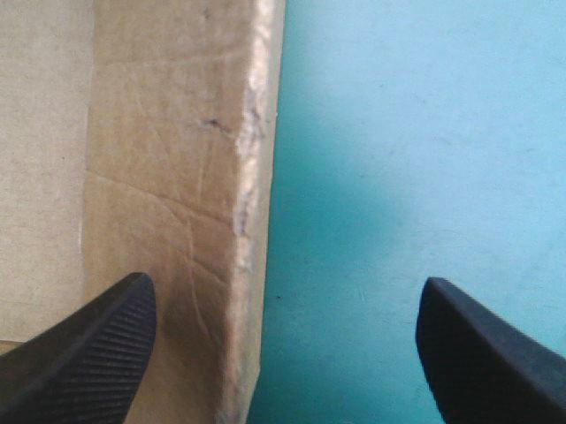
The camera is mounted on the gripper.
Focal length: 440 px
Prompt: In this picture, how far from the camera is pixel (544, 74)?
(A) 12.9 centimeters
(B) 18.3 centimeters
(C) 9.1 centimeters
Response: B

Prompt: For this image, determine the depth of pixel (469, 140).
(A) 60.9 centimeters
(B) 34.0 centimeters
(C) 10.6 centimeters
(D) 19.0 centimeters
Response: D

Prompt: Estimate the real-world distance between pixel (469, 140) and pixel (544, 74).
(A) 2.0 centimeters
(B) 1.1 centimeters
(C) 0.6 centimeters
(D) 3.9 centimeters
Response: D

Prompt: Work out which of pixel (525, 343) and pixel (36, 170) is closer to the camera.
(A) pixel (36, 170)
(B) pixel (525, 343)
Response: B

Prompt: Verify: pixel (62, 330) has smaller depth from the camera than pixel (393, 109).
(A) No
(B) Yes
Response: B

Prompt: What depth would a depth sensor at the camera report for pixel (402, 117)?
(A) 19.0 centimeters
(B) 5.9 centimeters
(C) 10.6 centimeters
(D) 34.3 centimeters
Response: A

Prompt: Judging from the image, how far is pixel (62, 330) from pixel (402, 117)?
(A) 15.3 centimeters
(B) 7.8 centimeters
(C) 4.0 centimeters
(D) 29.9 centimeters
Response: A

